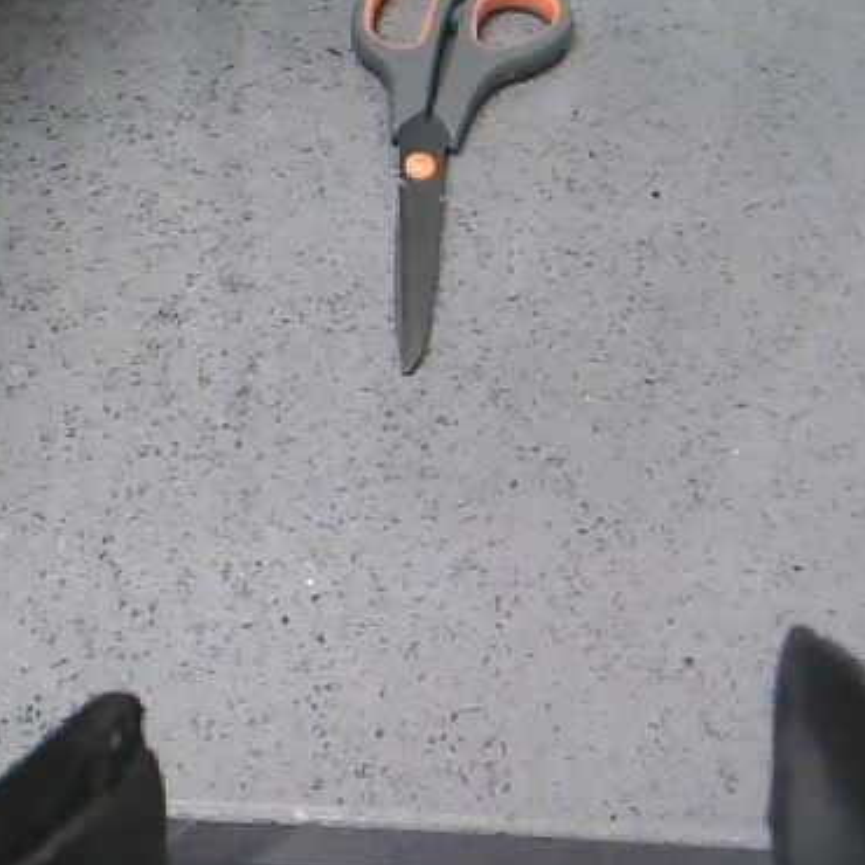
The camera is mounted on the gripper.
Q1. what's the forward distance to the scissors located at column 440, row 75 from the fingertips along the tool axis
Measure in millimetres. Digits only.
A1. 327

